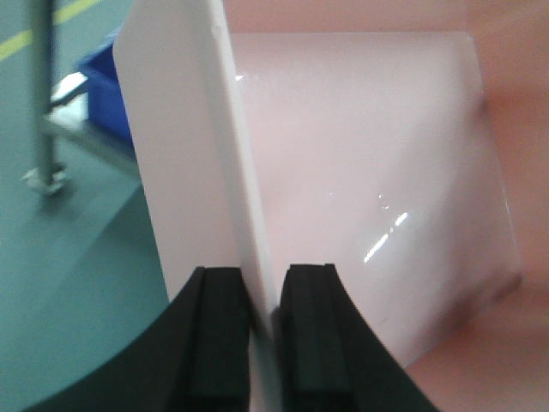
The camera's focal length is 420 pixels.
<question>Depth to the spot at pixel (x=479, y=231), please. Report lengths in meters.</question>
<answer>0.317 meters.</answer>
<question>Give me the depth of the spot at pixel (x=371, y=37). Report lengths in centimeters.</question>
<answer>27.3 centimeters.</answer>
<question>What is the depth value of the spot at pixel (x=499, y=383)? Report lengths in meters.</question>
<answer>0.240 meters.</answer>
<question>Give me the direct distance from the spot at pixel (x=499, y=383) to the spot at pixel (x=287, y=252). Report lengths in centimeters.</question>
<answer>14.3 centimeters.</answer>
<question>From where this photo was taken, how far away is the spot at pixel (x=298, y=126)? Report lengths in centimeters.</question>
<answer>23.9 centimeters.</answer>
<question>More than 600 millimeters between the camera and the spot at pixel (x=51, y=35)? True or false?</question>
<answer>True.</answer>
